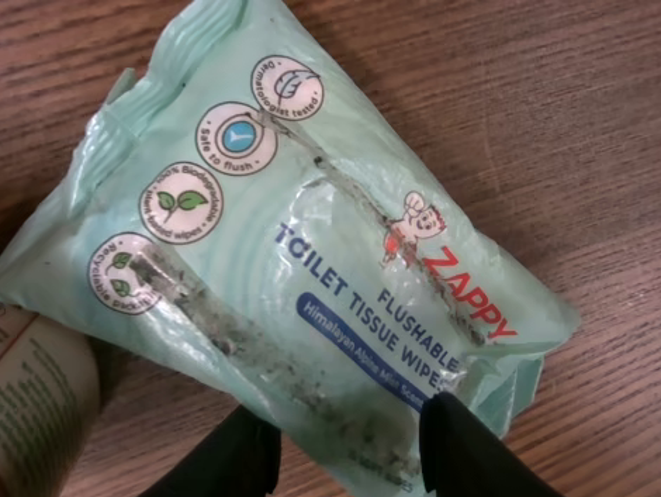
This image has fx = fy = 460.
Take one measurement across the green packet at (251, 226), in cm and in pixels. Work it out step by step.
True size ≈ 12.0 cm
Edge pixels: (92, 121), (525, 407)
Apparent size = √((525 − 92)² + (407 − 121)²) = 519 px
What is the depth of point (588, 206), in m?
0.136
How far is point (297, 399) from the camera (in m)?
0.089
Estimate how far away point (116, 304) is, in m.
0.081
